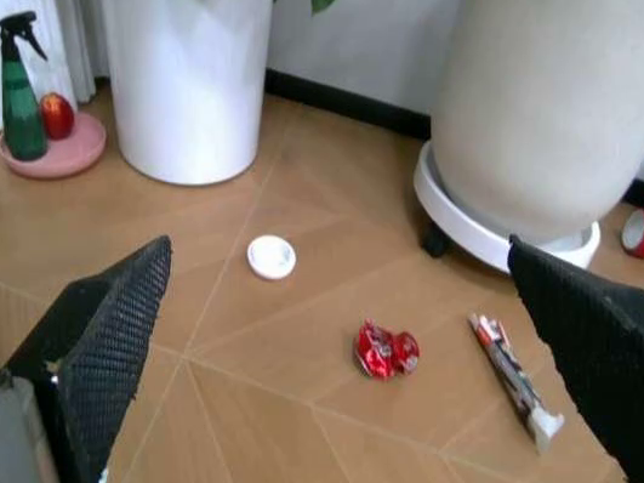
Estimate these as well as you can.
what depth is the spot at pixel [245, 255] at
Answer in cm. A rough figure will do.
About 76 cm
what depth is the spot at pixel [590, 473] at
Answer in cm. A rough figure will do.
About 61 cm
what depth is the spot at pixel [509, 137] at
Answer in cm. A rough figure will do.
About 69 cm
